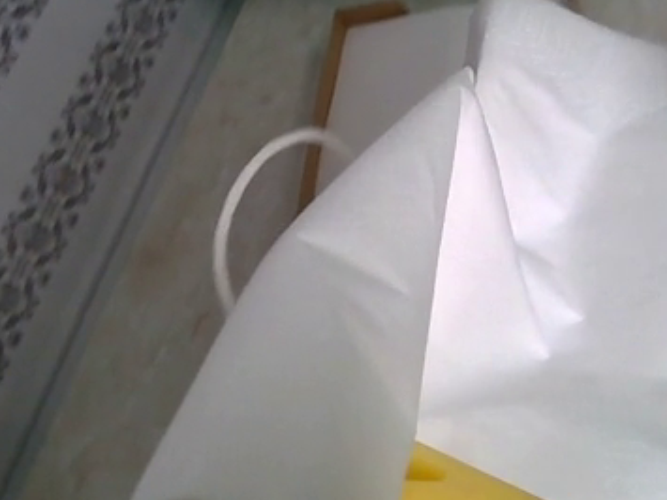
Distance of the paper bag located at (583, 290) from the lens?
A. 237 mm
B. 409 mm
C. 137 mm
C. 137 mm

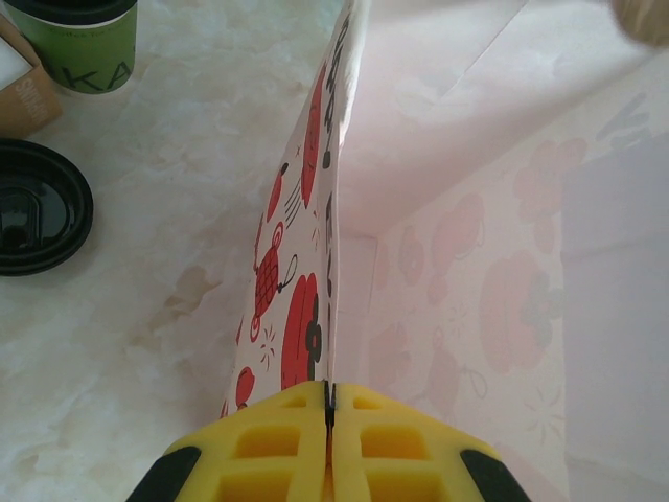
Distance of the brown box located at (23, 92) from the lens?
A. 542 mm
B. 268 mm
B. 268 mm

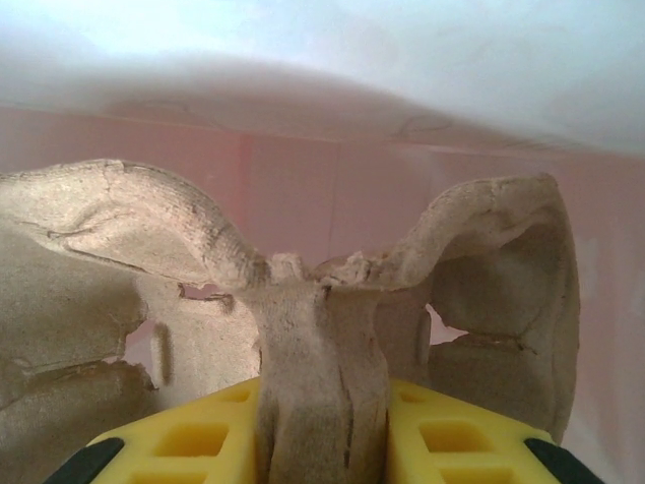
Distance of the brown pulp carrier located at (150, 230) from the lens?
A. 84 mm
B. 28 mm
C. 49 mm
A. 84 mm

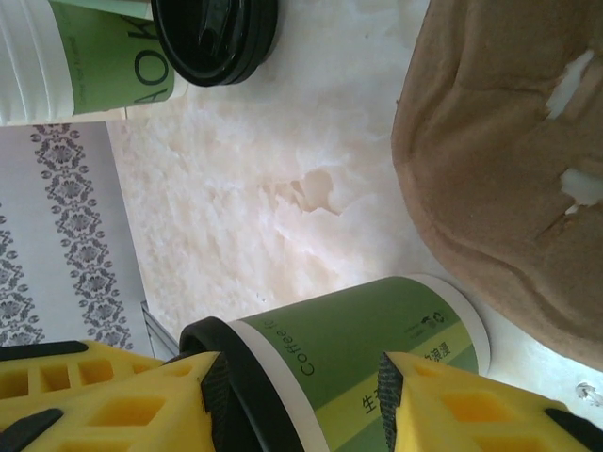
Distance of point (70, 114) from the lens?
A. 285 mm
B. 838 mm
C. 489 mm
A. 285 mm

